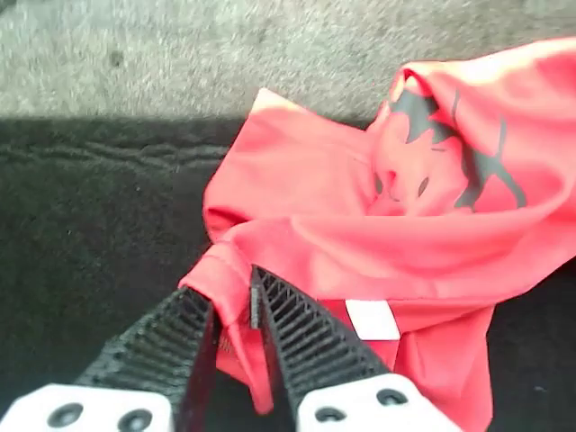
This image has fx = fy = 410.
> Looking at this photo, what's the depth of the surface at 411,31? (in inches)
Roughly 8.3 in from the viewpoint.
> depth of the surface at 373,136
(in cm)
Close to 20.3 cm.
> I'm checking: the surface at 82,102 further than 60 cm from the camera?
no
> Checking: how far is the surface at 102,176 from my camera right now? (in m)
Somewhere near 0.240 m.
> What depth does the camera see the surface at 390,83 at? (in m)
Depth: 0.215 m.
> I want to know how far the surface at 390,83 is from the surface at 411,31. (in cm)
Estimated: 2.7 cm.
